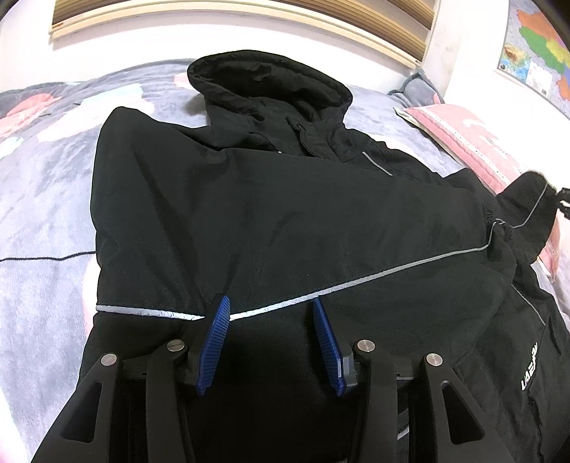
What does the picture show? A black garment with pale seam lines is spread out on a bed, with dark gripper fingers at the bottom edge and a pink pillow behind.
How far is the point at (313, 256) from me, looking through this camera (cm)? Around 14.3 centimetres
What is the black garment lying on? a bed with patterned bedding
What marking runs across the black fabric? a thin pale line
